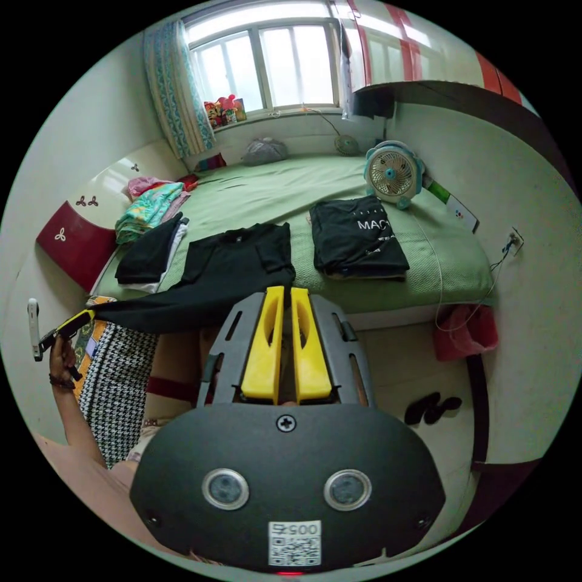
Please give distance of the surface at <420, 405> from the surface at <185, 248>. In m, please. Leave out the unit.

1.350

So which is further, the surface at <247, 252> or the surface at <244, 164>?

surface at <244, 164>

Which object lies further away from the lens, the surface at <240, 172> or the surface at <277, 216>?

surface at <240, 172>

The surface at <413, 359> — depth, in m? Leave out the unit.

0.732

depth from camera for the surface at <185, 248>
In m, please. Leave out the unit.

0.651

